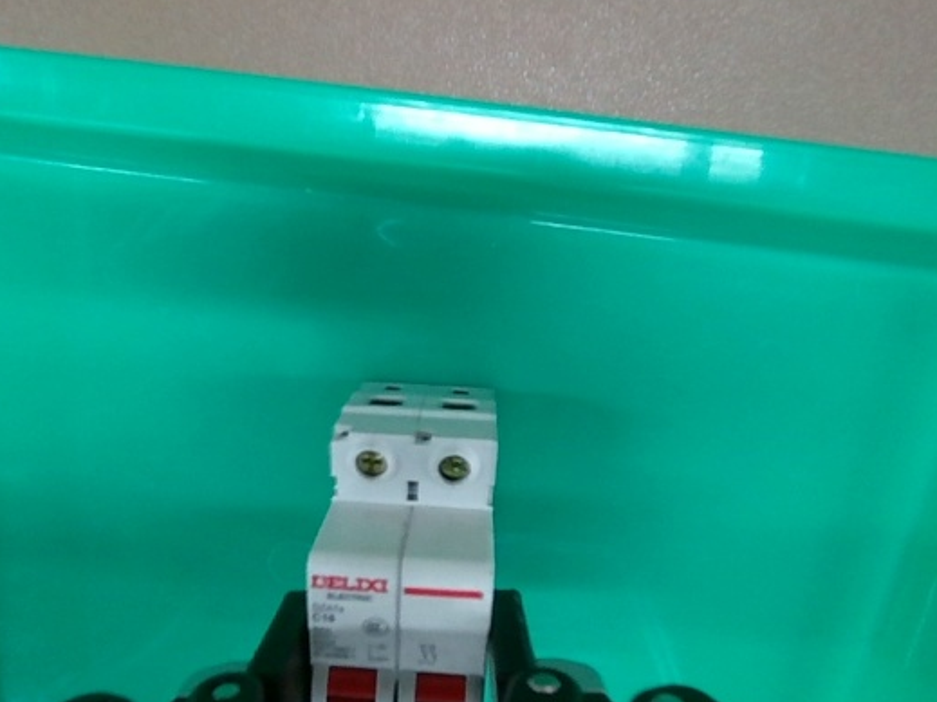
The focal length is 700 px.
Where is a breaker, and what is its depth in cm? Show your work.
Position in the image: (407, 571)
Edges: (310, 573), (494, 582)
Size in the image = √((494 - 310)² + (582 - 573)²) = 184 px
Physical size ≈ 3.5 cm
Depth = focal length · physical size / size in the image = 700 · 3.5 / 184 = 13.3 cm
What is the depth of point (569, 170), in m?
0.149
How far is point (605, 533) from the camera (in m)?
0.198
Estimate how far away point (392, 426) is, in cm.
15.4
